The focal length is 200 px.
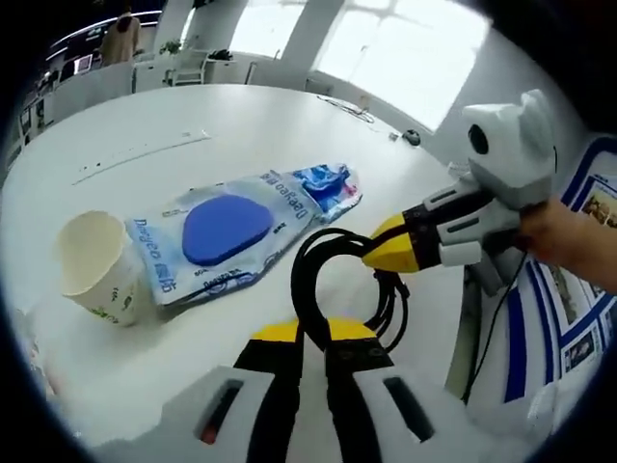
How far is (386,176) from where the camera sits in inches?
20.82

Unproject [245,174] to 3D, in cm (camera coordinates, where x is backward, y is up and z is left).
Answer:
(-30.1, 8.8, 10.9)

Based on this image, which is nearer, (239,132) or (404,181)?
(239,132)

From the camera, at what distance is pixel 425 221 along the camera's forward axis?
155 millimetres

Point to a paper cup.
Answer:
(92, 265)

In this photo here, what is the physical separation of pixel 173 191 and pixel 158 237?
0.315 feet

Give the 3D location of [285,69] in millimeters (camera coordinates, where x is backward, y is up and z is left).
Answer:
(-2247, 2298, 408)

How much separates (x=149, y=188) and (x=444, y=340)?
0.469 meters

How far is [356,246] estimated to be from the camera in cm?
16.8

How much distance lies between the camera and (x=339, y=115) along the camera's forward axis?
3.002ft

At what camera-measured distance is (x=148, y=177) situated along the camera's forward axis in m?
0.219

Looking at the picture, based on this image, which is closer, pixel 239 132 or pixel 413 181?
pixel 239 132

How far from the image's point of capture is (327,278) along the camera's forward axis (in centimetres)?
22.7

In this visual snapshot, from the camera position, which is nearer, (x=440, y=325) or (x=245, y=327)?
(x=245, y=327)

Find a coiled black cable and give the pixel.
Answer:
(301,270)

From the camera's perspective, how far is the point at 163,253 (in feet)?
0.492

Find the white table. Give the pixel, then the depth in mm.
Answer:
(241,125), 424 mm

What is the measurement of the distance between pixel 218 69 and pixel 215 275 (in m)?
3.277

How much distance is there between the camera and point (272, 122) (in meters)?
0.504

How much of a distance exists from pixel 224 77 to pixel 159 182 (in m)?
3.181
